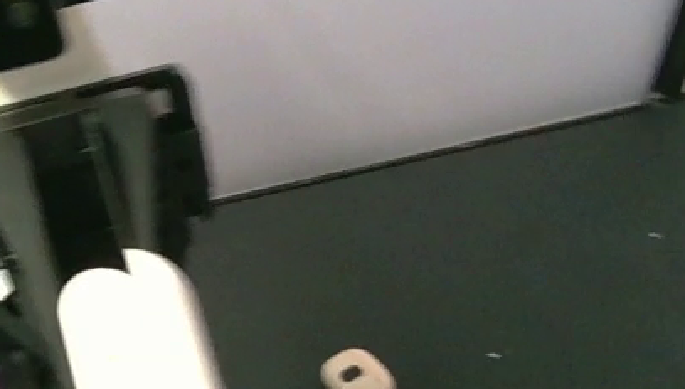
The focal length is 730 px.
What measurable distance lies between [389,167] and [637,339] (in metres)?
0.31

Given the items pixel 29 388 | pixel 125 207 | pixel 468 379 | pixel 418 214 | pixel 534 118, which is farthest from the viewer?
pixel 534 118

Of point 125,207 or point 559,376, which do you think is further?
point 559,376

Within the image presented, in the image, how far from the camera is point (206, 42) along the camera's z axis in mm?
755

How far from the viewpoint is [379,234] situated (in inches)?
29.46

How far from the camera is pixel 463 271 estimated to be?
70.8 cm

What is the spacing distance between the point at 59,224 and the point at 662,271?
0.60 m

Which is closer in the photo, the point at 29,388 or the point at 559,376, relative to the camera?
the point at 29,388

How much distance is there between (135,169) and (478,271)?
521 millimetres

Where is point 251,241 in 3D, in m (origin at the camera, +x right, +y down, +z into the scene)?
(-0.094, 0.048, 0.741)

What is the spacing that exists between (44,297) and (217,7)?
22.55 inches

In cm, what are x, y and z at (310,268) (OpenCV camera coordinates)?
(-3.2, 7.2, 70.9)

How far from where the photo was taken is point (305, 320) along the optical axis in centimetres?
65.5

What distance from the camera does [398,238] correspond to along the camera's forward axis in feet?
2.44

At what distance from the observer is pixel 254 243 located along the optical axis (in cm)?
73.8

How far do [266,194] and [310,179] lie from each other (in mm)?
63

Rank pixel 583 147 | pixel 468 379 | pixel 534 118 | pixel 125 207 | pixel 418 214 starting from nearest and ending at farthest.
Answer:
pixel 125 207 → pixel 468 379 → pixel 418 214 → pixel 583 147 → pixel 534 118

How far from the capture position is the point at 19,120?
0.23m

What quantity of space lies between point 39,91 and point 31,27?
0.108 ft

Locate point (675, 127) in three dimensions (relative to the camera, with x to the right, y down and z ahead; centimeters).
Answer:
(36.1, -7.2, 89.6)

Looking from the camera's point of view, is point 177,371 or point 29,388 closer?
point 177,371

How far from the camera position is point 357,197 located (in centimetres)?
79.9

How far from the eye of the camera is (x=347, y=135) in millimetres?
884
